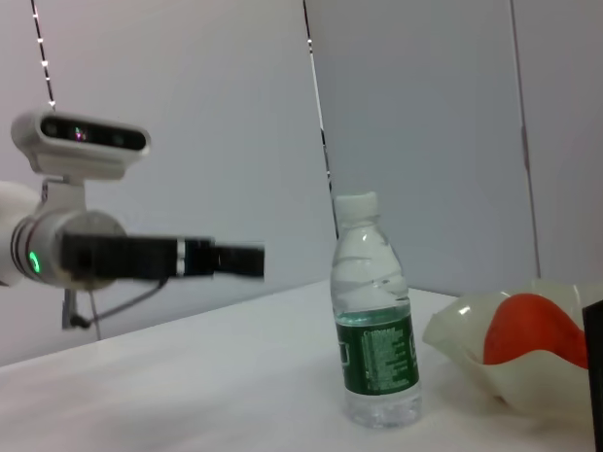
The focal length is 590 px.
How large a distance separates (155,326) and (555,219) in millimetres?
585

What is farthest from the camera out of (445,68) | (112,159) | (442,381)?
(445,68)

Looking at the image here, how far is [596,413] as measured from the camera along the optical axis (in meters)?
0.320

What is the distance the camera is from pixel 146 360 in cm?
71.3

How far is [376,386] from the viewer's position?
43.7 cm

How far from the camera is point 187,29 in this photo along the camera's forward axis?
2.913 ft

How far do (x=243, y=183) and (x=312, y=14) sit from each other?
11.53 inches

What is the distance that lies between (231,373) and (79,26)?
53.0 cm

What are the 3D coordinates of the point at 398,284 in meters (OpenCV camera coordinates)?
(0.072, 0.044, 0.438)

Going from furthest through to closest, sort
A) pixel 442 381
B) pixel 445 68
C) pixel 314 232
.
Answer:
1. pixel 314 232
2. pixel 445 68
3. pixel 442 381

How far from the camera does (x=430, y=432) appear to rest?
434mm

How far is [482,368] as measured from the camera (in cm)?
40.9

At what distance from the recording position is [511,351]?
450mm

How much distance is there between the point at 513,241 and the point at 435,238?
0.133m

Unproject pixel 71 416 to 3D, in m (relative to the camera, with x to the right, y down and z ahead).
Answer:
(-0.219, 0.182, 0.570)

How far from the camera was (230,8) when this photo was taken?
0.914 m

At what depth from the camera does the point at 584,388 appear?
0.383 m

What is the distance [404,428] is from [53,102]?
0.645 meters

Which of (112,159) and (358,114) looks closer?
(112,159)

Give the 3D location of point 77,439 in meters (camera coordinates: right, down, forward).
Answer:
(-0.193, 0.185, 0.516)

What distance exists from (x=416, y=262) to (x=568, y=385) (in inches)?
18.24

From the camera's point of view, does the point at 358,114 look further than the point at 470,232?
Yes
